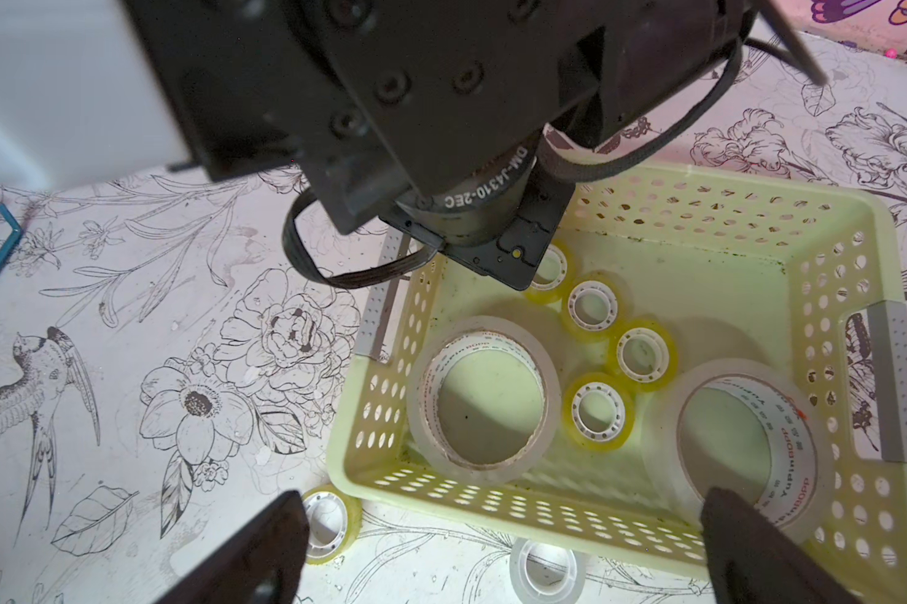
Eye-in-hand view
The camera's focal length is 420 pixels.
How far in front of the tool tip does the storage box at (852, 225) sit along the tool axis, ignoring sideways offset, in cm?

About 19.0cm

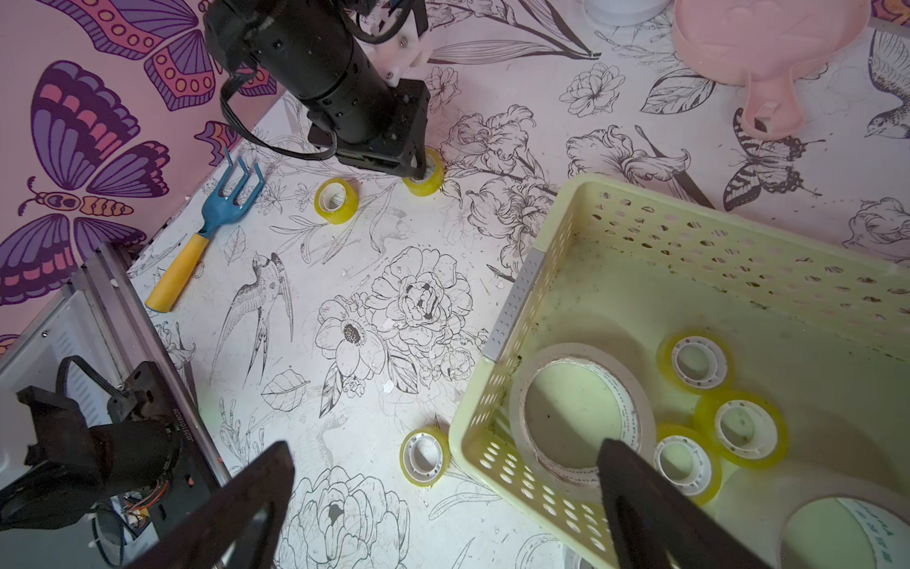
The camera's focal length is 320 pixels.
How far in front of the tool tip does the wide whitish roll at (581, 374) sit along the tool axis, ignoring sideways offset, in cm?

About 15.0cm

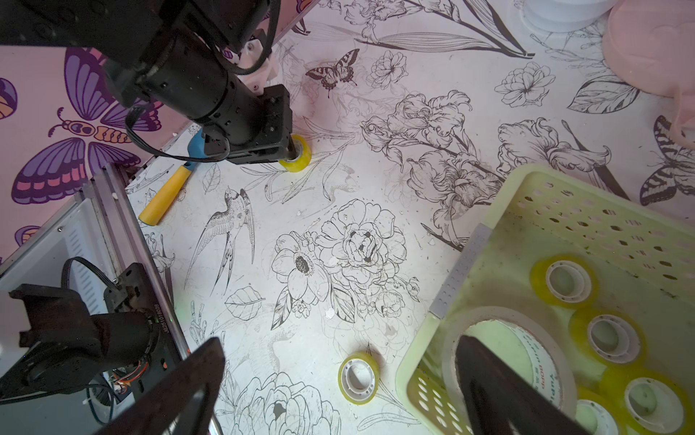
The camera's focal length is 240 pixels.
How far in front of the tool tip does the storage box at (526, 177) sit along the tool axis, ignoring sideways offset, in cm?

About 13.8cm

